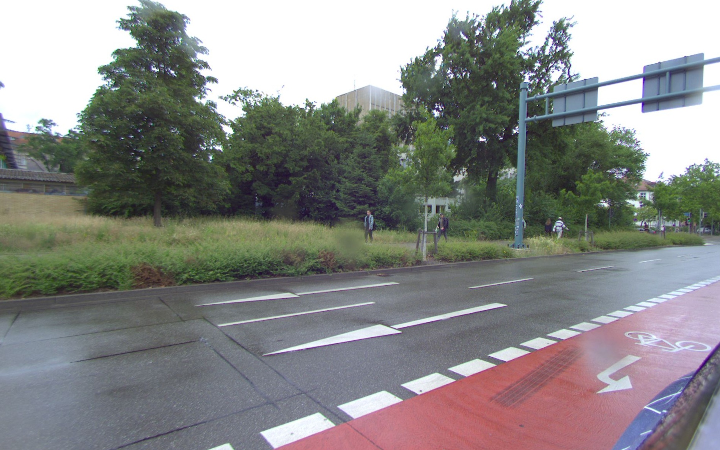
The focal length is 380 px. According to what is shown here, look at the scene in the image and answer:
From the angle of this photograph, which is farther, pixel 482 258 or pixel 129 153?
pixel 129 153

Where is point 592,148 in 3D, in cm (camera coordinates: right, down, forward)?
(2239, -702, 3653)

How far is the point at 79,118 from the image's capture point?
54.6 feet

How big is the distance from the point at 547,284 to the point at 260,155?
20.3 m

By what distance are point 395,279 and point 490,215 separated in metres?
19.7

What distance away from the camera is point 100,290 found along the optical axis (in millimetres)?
7340

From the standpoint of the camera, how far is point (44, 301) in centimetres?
657

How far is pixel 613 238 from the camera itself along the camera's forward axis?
75.2ft

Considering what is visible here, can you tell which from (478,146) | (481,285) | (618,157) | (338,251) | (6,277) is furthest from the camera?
(618,157)

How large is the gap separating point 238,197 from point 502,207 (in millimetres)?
20167

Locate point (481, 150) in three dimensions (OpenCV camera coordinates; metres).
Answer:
(10.58, -6.24, 32.77)

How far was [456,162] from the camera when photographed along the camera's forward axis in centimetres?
3670

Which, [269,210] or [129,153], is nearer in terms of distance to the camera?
[129,153]

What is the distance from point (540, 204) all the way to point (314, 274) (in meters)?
25.9

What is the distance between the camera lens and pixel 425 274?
11168 millimetres

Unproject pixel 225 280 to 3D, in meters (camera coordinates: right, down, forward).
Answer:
(-3.16, 1.25, 8.79)

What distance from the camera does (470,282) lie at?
32.3ft

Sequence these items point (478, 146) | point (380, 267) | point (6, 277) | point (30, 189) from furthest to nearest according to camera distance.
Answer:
point (478, 146) > point (30, 189) > point (380, 267) > point (6, 277)

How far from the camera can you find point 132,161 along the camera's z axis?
778 inches

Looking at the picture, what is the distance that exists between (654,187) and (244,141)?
108 feet

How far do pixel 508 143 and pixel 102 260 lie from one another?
27.2 m

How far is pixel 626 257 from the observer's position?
59.9 feet

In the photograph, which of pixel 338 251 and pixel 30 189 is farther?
pixel 30 189
